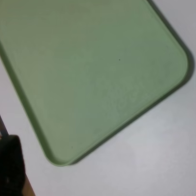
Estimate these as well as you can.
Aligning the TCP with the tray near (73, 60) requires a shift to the left.
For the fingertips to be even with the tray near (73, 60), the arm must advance 35.1 cm.
